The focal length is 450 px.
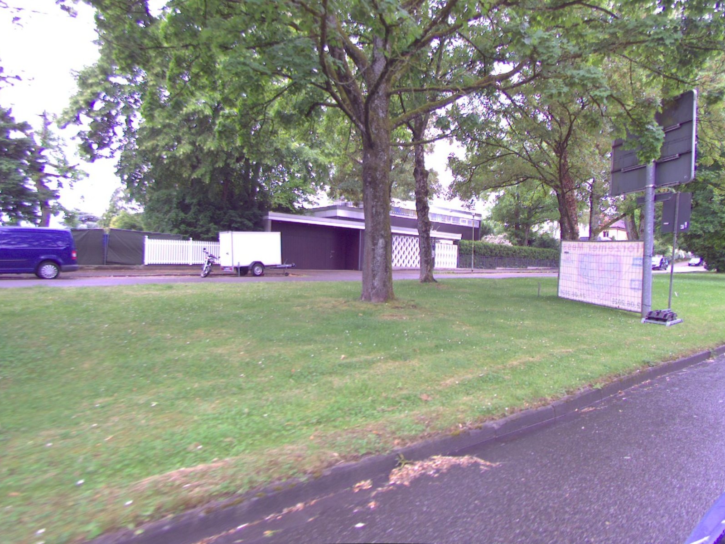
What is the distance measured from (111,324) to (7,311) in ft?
7.37

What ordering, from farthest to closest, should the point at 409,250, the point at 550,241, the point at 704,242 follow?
the point at 550,241 → the point at 704,242 → the point at 409,250

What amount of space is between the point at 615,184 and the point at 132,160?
21973 mm

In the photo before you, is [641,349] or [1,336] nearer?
[1,336]

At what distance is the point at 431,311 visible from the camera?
9634mm

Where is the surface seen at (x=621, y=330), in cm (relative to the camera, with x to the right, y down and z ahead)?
(504, 109, 856)

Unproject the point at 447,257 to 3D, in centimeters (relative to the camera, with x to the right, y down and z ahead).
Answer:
(741, -123, 3906)

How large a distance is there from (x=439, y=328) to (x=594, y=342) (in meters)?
2.63

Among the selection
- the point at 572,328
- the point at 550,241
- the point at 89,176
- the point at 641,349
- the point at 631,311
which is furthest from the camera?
the point at 550,241

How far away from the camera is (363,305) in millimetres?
9647

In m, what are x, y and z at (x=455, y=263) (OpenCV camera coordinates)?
(8.31, -0.77, 39.85)

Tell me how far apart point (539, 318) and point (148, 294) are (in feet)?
29.5

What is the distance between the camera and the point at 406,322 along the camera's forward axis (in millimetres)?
8305

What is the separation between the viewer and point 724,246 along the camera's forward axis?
140 feet

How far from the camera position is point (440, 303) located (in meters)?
11.2

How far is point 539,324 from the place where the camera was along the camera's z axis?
9.07 m

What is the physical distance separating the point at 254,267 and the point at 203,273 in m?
2.33

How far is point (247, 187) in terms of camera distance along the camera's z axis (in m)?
28.1

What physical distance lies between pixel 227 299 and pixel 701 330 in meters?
10.1

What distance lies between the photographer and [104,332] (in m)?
7.00

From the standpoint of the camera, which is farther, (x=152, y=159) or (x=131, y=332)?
(x=152, y=159)

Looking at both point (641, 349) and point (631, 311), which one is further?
point (631, 311)

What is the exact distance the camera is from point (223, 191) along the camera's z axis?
2714cm
